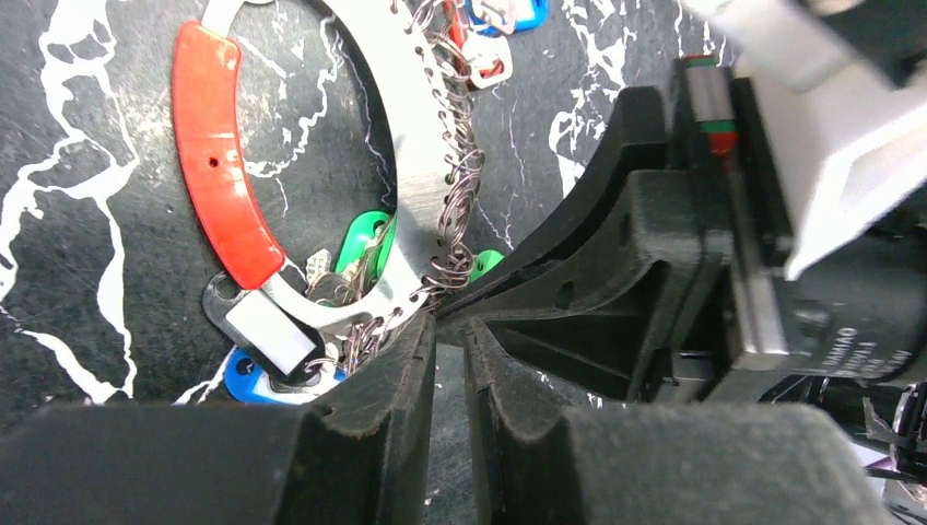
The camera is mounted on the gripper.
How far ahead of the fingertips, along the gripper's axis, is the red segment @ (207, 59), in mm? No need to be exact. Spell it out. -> fifty-eight millimetres
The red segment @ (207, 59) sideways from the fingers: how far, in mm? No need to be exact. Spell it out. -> left seventy-four millimetres
